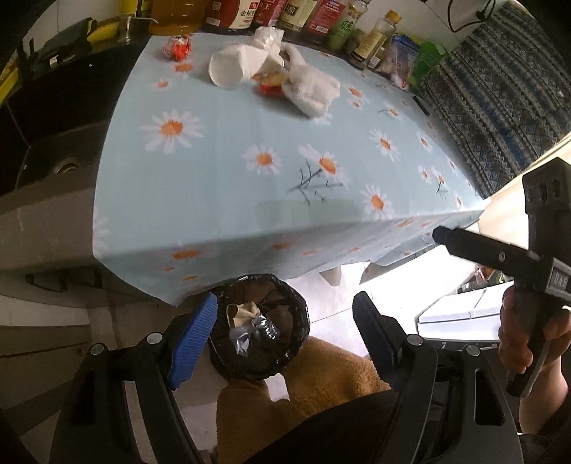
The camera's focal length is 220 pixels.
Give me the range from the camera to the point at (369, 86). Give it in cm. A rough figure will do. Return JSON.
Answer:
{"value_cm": 39}
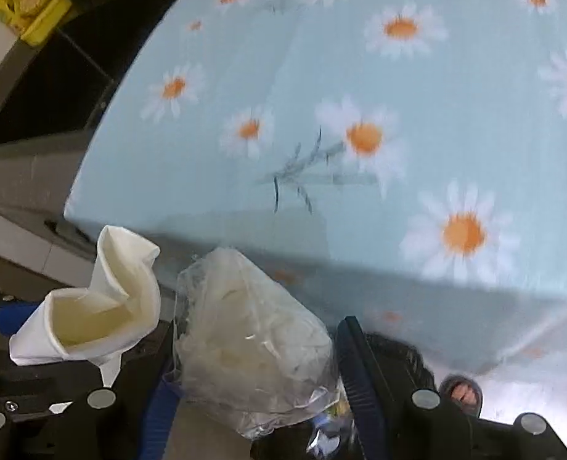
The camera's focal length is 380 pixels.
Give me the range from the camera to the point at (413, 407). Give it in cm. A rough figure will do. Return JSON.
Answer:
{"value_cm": 7}
